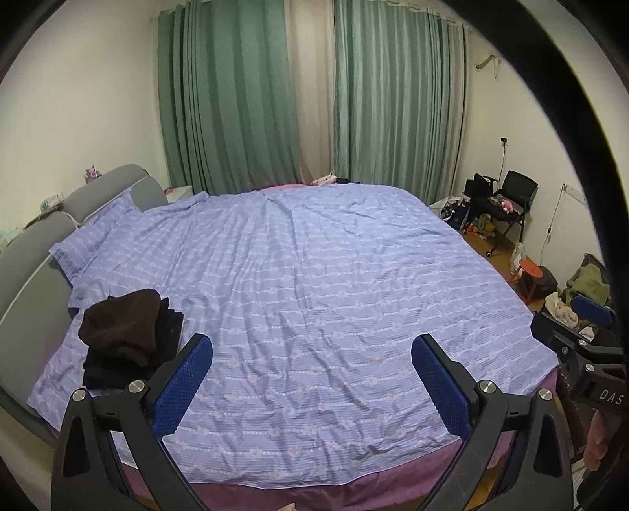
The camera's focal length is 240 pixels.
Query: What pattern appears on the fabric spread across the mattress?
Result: White stripes with small flowers
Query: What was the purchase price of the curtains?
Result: The photo cannot tell that.
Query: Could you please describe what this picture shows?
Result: A wide-angle view of a bedroom shows a large bed with a lilac cover, folded dark clothes on it, green curtains behind it, and black gripper jaws with blue pads in the foreground.
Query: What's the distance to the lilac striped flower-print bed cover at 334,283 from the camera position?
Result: approximately 2.8 feet
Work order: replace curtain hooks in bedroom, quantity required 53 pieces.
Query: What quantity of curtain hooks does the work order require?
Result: 53 pieces
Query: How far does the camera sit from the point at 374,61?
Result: approximately 5.8 feet
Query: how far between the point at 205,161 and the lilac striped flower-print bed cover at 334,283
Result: approximately 7.0 feet
